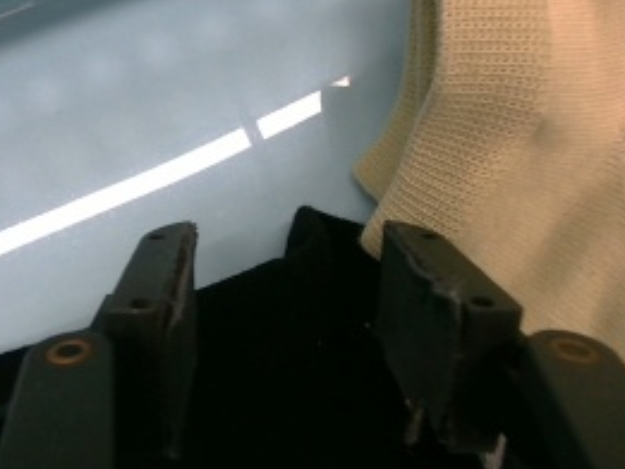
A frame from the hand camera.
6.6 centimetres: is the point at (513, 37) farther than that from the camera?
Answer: Yes
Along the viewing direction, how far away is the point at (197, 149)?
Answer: 12.7 centimetres
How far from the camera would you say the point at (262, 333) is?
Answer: 10.8 centimetres
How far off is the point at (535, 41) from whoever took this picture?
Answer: 8.9 centimetres
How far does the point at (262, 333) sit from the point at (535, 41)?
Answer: 7.3 centimetres
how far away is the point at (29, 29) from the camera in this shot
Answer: 12.0 centimetres
